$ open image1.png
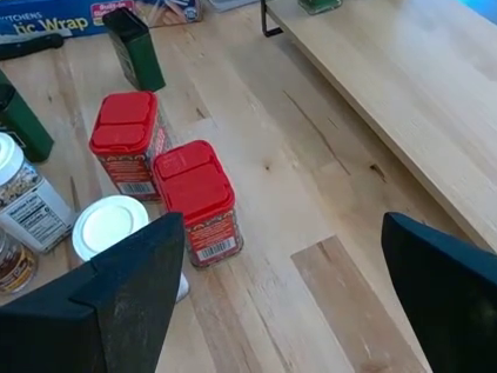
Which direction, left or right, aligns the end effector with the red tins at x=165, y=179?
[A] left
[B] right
A
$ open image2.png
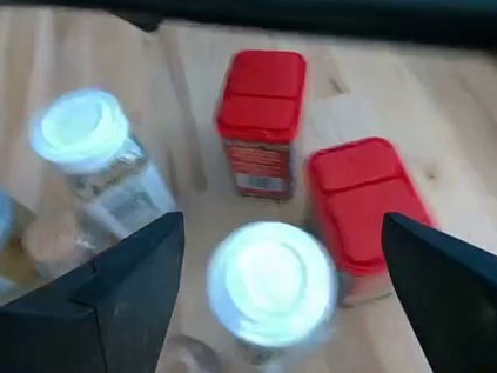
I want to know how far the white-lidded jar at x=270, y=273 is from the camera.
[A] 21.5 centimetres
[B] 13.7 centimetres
B
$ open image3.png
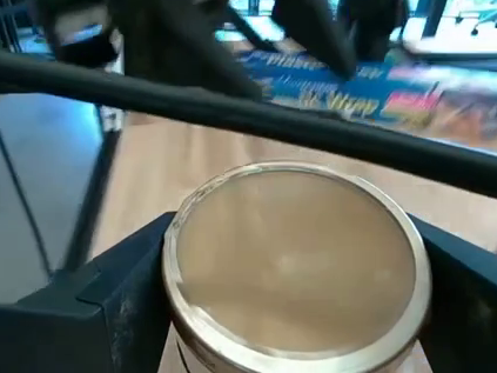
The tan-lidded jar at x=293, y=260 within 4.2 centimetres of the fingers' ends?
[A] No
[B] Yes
B
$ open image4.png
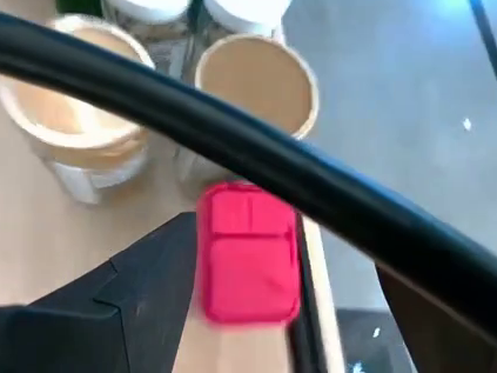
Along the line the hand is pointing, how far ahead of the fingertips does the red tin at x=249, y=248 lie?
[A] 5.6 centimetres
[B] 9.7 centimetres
A
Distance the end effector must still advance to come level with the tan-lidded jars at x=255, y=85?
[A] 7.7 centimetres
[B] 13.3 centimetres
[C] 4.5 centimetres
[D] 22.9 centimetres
A
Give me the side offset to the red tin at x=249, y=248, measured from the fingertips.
1.1 centimetres to the left.
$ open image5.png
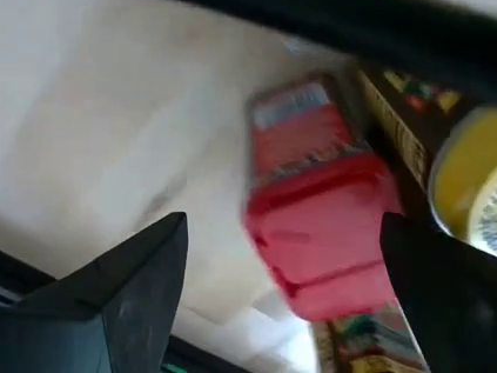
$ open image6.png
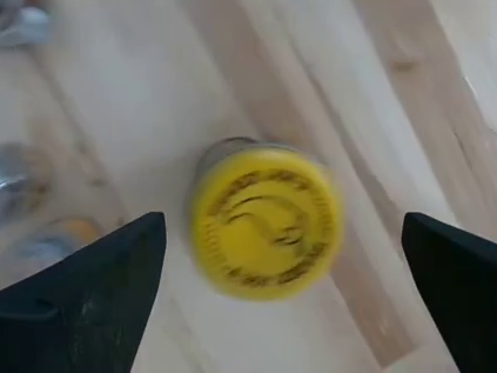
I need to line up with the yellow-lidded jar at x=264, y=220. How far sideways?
0.6 centimetres to the left.
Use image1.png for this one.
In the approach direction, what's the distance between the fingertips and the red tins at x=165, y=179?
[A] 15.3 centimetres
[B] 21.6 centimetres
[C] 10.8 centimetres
A
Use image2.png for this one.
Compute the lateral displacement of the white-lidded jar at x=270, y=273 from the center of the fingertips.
0.3 centimetres to the left.
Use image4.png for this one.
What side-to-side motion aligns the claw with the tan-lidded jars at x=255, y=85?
0.8 centimetres to the left.
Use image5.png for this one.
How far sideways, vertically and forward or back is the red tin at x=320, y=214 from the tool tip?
1.1 centimetres to the right, 0.1 centimetres up and 0.7 centimetres forward.
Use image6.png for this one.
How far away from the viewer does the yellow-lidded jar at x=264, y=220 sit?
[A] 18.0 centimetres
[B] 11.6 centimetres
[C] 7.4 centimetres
B
